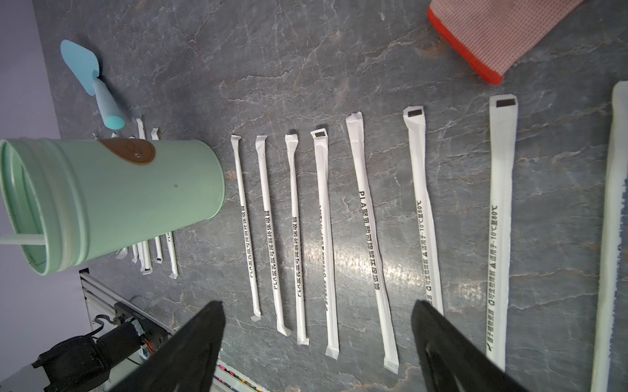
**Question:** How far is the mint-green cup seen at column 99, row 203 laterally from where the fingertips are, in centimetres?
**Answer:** 17.9 centimetres to the left

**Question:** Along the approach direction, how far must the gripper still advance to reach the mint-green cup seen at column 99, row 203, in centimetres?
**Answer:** approximately 9.3 centimetres

